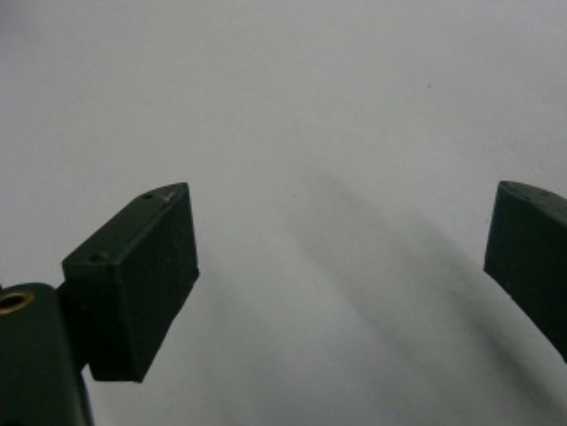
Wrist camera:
The range from the camera to the point at (412,33) is 159 mm.
Out of the point at (505,197) and the point at (423,117), closest to the camera is the point at (505,197).
From the look of it, the point at (8,303) is 70 mm from the camera.
Of the two, the point at (281,76) and the point at (152,374), the farther is the point at (281,76).
As the crow flies, the point at (412,33) to the point at (423,117) is 42 mm.
The camera sees the point at (492,240) at a depth of 93 mm.
The 3D distance between the point at (281,76) and the point at (505,197) comes to 116 mm.
